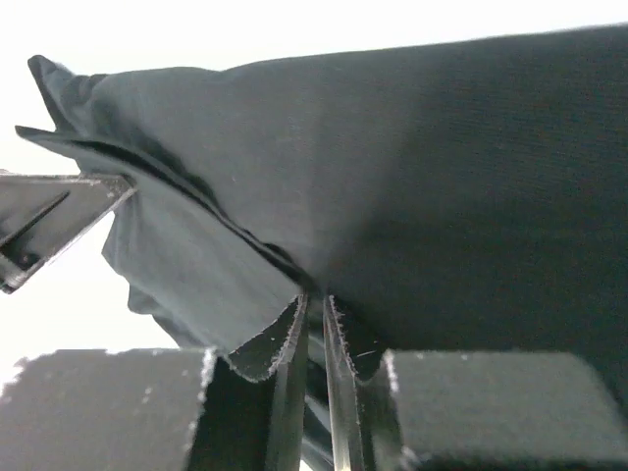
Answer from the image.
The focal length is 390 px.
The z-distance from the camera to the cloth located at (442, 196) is 11cm.
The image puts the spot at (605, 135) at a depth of 8cm.
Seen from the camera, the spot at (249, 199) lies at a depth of 16cm.
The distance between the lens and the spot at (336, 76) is 12cm.
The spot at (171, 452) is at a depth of 3cm.
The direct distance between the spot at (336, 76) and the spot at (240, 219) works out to 8cm.
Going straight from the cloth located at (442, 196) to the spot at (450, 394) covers 9cm.
